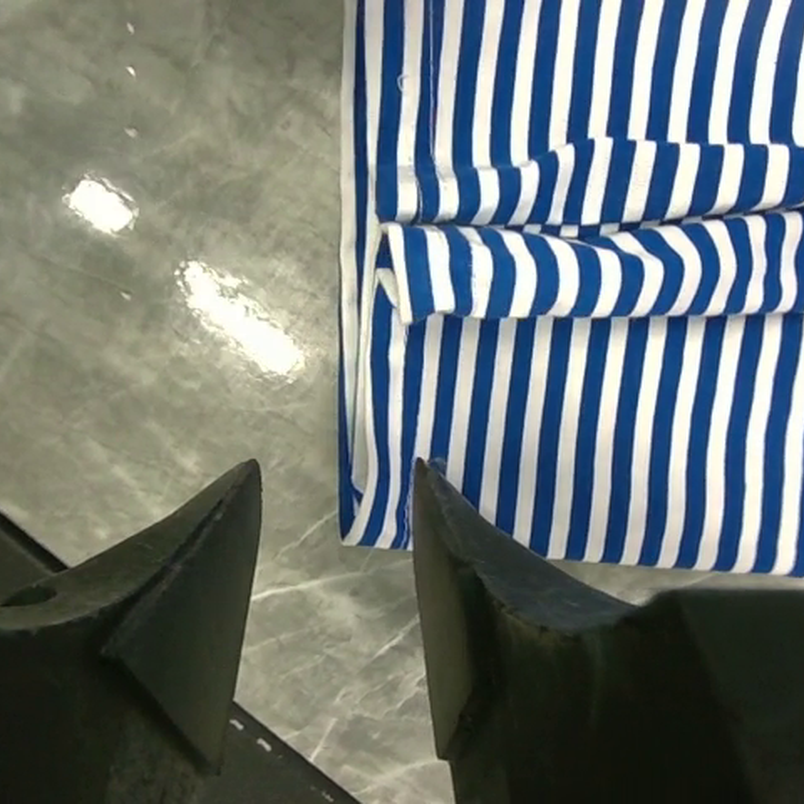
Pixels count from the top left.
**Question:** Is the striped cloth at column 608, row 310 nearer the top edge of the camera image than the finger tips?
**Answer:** Yes.

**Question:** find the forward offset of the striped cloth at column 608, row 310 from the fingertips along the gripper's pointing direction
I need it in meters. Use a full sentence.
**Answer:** Projected onto the approach axis, the distance from the fingertips to the striped cloth at column 608, row 310 comes to 0.030 m.

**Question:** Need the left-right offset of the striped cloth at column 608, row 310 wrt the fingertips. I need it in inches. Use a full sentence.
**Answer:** The sideways correction needed to align the end effector with the striped cloth at column 608, row 310 is 2.5 in right.

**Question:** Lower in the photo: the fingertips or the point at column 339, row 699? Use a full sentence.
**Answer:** The point at column 339, row 699 is lower in the photo.

